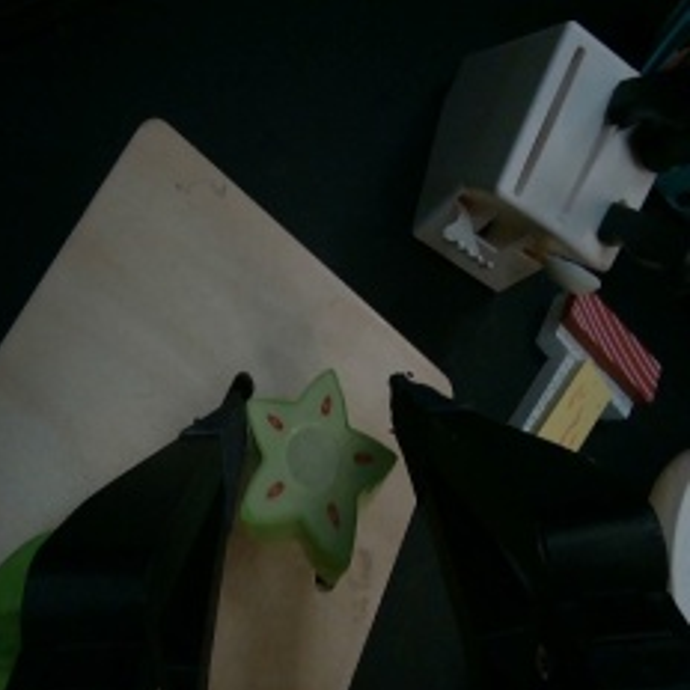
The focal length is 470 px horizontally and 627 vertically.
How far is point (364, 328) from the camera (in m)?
0.189
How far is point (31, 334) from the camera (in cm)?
16.0
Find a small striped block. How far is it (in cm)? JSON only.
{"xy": [602, 334], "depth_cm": 29.8}
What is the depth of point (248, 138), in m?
0.280
